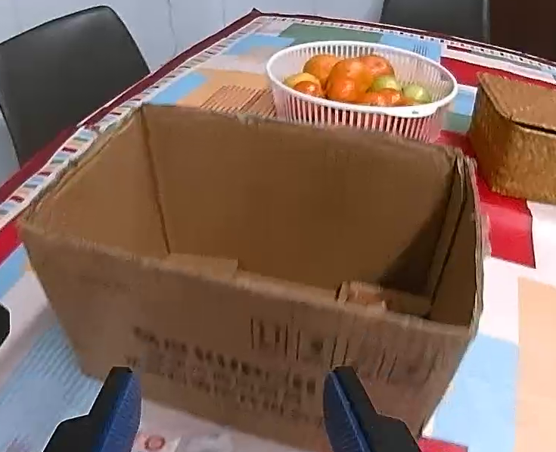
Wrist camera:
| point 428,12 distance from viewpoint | 58.4 inches |
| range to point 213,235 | 15.1 inches |
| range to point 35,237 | 8.5 inches |
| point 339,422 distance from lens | 4.1 inches |
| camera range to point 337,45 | 27.6 inches |
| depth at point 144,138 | 13.3 inches |
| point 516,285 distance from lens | 15.6 inches |
